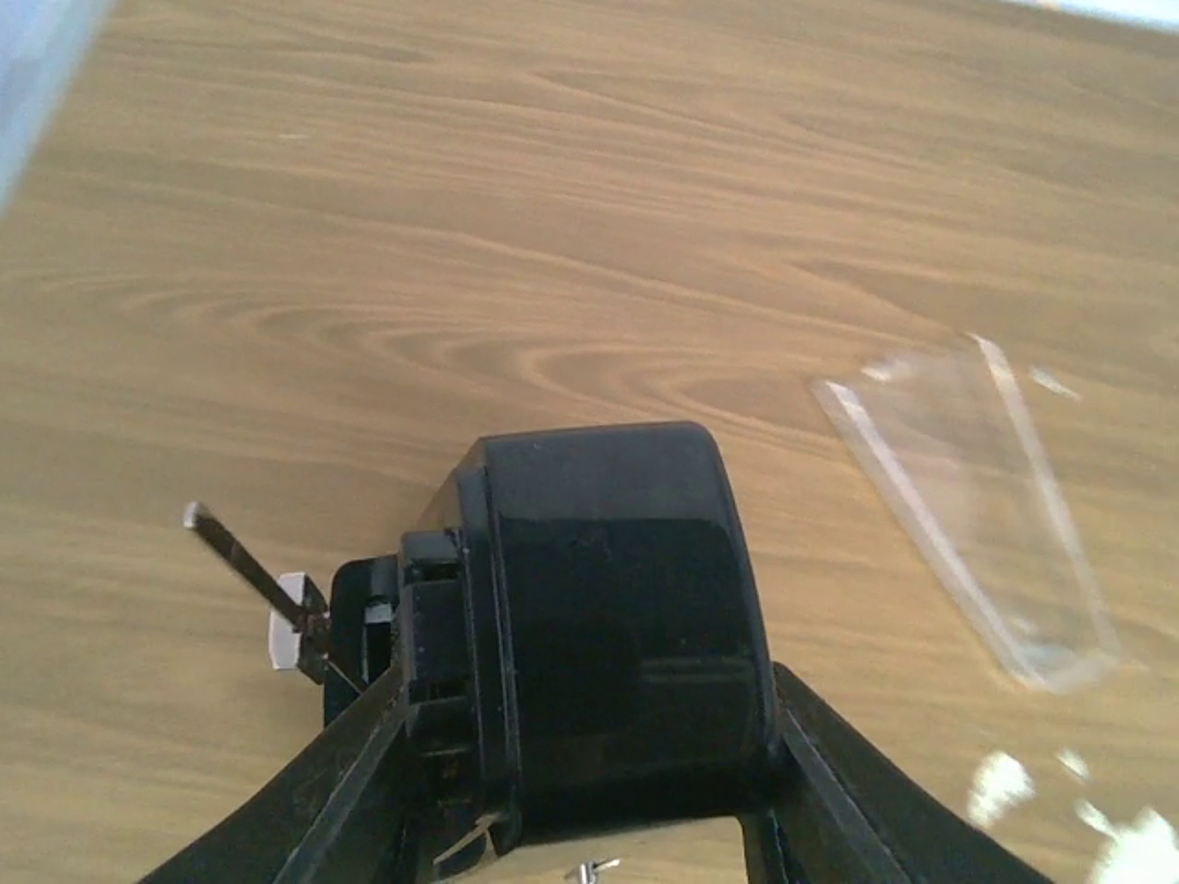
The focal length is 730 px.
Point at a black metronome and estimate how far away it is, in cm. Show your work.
Location: (618, 590)
Edge pixels: (594, 428), (594, 835)
Size in the image = 835 - 428 = 407 px
Real size: about 4.6 cm
Distance from the camera = focal length * real size / size in the image = 730 * 4.6 / 407 = 8.3 cm
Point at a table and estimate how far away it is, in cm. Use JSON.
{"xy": [461, 221], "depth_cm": 32.0}
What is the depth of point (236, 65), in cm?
33.9
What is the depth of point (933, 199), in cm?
35.7
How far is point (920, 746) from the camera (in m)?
0.258
